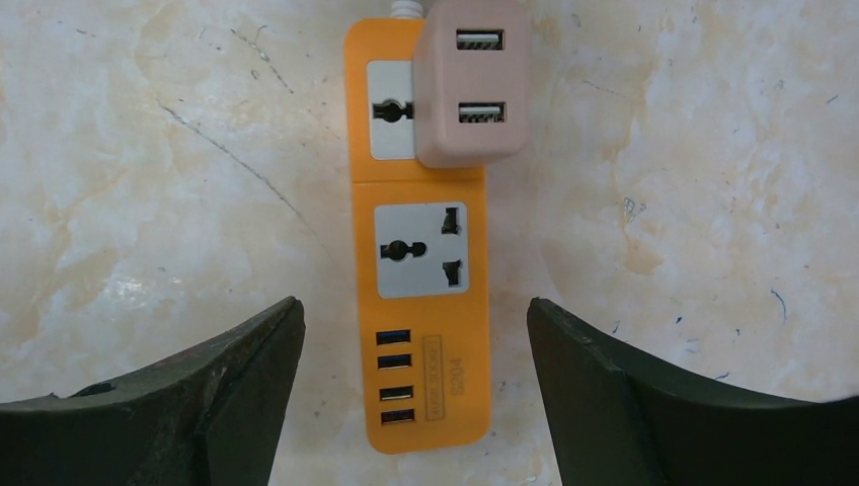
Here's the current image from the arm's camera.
**From fingertips to the orange power strip, what's the distance? Round it. Tell me briefly.**
Around 0.04 m to the orange power strip.

